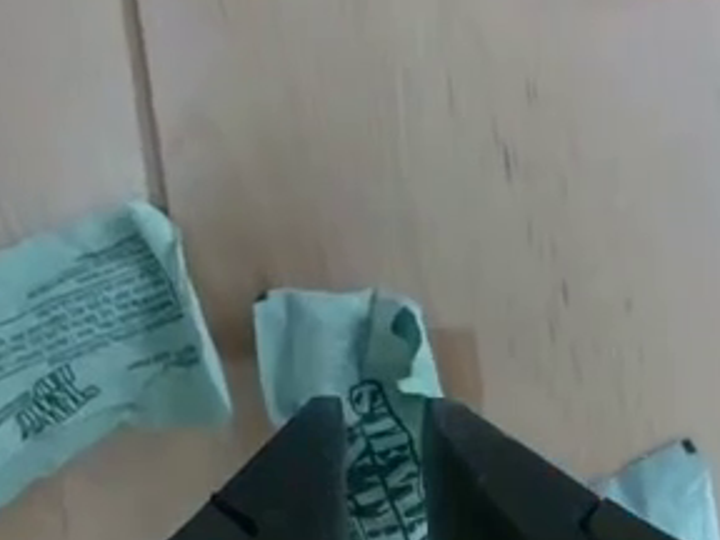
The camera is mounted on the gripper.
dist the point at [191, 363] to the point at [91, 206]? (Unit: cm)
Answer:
2.6 centimeters
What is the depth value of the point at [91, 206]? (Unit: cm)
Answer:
11.0 centimeters
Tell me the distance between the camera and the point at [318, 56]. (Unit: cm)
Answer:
11.4 centimeters
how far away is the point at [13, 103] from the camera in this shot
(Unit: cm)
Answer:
10.8 centimeters
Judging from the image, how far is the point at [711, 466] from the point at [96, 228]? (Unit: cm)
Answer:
9.5 centimeters
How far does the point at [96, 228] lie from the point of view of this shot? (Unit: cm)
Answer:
10.7 centimeters
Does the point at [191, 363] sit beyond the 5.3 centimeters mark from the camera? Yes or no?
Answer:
Yes
